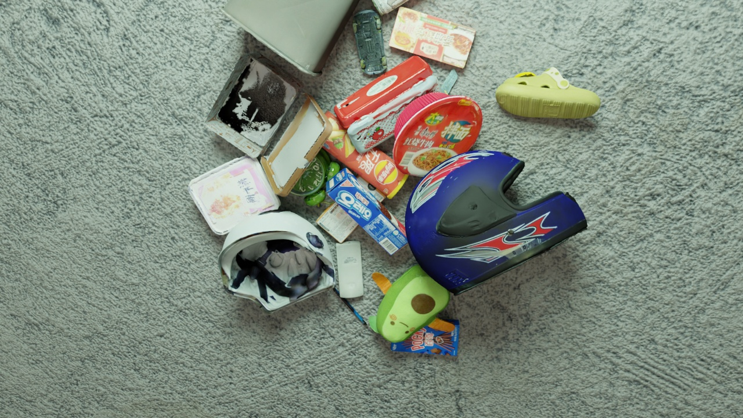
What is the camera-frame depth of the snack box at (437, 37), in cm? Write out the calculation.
Opposite edges: (393, 25), (470, 49)
Real size across the line of sight ≈ 15.4 cm
Size in pixels = √((470 − 393)² + (49 − 25)²) = 81 px
Focal length ≈ 530 px
Distance = focal length × real size ÷ size in pixels = 530 × 15.4 ÷ 81 = 100.8 cm
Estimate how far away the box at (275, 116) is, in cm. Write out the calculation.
Opposite edges: (227, 80), (311, 161)
Real size across the line of sight ≈ 23.3 cm
Size in pixels = √((311 − 227)² + (161 − 80)²) = 117 px
Distance = focal length × real size ÷ size in pixels = 530 × 23.3 ÷ 117 = 105.5 cm
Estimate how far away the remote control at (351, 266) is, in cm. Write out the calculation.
Opposite edges: (347, 241), (351, 298)
Real size across the line of sight ≈ 13.0 cm
Size in pixels = √((351 − 347)² + (298 − 241)²) = 57 px
Distance = focal length × real size ÷ size in pixels = 530 × 13.0 ÷ 57 = 120.9 cm
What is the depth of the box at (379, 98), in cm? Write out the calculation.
Opposite edges: (346, 132), (434, 75)
Real size across the line of sight ≈ 20.4 cm
Size in pixels = √((434 − 346)² + (132 − 75)²) = 105 px
Distance = focal length × real size ÷ size in pixels = 530 × 20.4 ÷ 105 = 103.0 cm
